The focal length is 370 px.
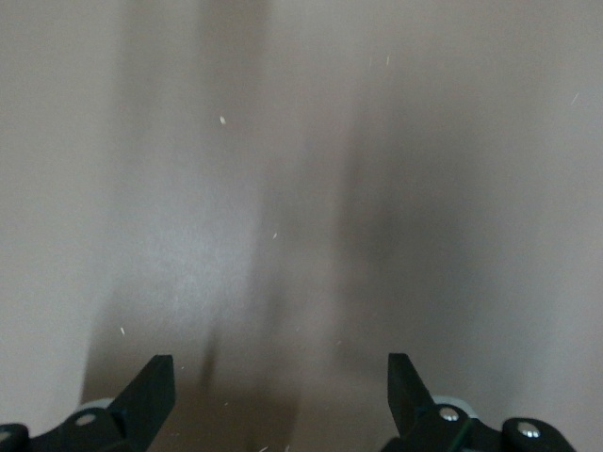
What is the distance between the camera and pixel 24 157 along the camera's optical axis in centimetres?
28.3

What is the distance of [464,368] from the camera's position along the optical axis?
31.2 centimetres

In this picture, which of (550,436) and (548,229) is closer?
(550,436)

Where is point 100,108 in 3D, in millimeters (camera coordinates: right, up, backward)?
(-162, 96, -287)

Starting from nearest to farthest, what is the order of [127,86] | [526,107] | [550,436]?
[550,436] < [127,86] < [526,107]

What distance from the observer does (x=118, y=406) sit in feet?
0.379

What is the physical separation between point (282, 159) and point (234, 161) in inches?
1.53

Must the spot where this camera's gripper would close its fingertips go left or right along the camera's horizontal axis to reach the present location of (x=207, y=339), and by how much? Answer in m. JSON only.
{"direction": "left", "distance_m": 0.068}

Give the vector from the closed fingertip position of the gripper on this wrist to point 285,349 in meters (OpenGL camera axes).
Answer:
(-0.005, -0.036, -0.136)

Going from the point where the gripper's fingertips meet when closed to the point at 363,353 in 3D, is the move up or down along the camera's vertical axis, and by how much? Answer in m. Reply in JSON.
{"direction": "down", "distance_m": 0.041}

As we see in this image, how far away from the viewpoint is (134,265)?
290mm

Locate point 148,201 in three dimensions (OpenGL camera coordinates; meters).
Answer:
(-0.125, 0.022, -0.291)

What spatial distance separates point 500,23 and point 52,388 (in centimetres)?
47.9

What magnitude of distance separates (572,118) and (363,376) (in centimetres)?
28.9

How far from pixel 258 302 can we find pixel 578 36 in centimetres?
36.0

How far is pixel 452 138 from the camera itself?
30.9cm

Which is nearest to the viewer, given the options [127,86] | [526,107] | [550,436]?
[550,436]

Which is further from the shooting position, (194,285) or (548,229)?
(548,229)

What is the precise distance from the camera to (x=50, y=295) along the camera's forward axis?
285 millimetres

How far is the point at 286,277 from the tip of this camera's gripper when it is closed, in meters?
0.138

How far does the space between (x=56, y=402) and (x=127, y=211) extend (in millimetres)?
161

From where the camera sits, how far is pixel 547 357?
31.7 cm

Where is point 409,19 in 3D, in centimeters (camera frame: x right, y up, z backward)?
(8.9, 17.8, -30.6)

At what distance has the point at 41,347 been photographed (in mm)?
285

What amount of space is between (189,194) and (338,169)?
122 mm

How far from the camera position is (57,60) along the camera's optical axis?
284mm
